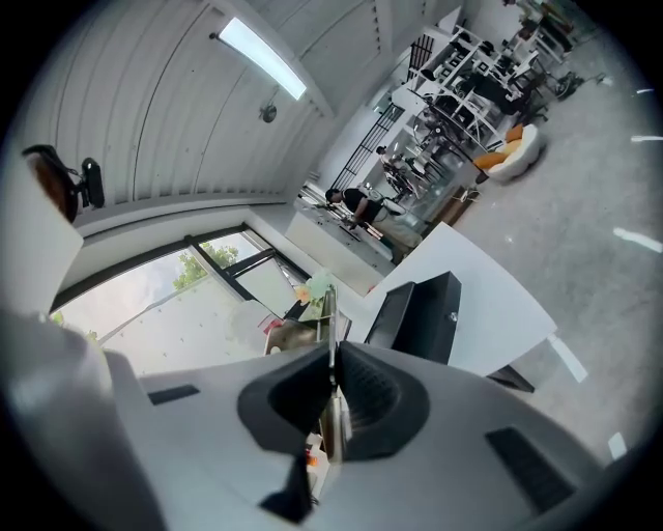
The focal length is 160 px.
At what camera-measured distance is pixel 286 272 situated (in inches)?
87.77

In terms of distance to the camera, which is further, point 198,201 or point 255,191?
point 255,191

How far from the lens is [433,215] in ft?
8.047

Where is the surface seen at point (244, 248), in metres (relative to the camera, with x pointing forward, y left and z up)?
(2.077, 1.336, 0.239)

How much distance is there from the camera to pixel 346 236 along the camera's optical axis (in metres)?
2.211

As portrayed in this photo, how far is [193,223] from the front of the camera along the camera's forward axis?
4.588ft

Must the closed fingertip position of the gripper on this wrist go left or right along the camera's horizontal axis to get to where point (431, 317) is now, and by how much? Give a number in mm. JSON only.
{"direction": "right", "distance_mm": 219}

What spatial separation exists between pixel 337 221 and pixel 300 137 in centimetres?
170.9

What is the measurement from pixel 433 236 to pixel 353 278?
1.391 m

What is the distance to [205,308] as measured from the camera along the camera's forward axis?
44.51 inches

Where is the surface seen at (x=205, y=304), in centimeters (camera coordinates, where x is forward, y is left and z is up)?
(115.4, 119.3, -36.1)

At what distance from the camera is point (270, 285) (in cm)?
188.5

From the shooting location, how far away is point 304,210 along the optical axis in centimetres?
206.0

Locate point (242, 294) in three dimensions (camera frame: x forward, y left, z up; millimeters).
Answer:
(1385, 921, -287)

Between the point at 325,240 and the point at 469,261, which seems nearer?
the point at 469,261

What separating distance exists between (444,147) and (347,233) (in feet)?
10.973

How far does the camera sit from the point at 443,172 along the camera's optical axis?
315.9cm

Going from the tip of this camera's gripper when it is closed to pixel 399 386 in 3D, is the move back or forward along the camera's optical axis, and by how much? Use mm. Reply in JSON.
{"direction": "back", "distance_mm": 53}

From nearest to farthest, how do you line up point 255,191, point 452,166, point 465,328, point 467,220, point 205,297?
point 465,328 → point 205,297 → point 467,220 → point 255,191 → point 452,166

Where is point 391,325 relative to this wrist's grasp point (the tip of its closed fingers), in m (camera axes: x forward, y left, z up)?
(0.301, -0.159, -0.116)

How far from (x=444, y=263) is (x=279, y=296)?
5.935 ft

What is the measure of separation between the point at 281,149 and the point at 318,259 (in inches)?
77.97

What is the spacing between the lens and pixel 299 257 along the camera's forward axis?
2142mm

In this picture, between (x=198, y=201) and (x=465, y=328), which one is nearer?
(x=465, y=328)

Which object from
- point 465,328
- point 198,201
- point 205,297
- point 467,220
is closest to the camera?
point 465,328

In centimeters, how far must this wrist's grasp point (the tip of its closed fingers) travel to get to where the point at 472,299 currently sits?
37.2

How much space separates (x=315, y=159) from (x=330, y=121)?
80.9 centimetres
